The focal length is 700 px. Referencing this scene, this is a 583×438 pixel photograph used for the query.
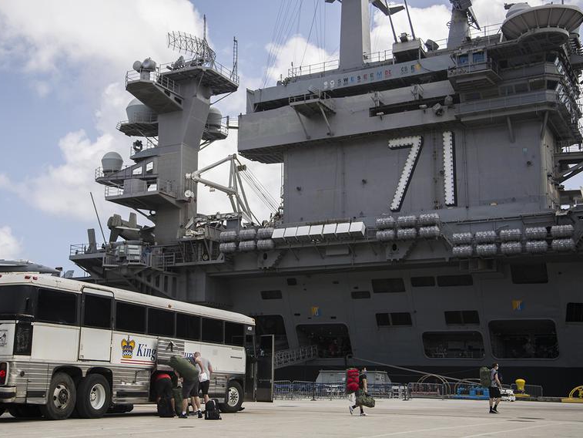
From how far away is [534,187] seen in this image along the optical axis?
35.9m

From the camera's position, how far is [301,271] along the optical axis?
3904 cm

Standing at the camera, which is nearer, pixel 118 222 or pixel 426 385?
pixel 426 385

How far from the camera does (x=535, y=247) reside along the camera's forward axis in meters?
32.6

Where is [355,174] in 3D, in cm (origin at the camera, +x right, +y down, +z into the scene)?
(368, -256, 4042)

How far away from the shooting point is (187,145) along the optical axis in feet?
149

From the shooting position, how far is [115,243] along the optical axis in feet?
139

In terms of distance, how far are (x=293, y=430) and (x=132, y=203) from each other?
1331 inches

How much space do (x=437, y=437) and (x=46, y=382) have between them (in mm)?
8469

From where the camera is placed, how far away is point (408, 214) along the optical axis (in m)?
36.4

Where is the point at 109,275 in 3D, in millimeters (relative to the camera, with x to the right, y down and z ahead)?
(-11448, 3566, 43619)

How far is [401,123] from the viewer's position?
38.6 meters

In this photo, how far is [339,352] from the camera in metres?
42.7

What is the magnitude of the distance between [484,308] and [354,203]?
9098mm

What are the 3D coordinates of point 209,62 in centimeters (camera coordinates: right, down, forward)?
(-547, -1041, 4619)

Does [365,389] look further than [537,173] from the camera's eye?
No

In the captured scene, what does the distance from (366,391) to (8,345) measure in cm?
990

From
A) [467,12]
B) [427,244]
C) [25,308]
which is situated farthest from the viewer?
[467,12]

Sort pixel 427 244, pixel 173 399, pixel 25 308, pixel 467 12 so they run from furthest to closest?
pixel 467 12
pixel 427 244
pixel 173 399
pixel 25 308

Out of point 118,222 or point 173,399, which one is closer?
point 173,399

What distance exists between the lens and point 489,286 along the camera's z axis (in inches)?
1431

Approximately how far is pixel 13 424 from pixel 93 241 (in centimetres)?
3229

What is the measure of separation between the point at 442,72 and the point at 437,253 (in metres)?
10.6
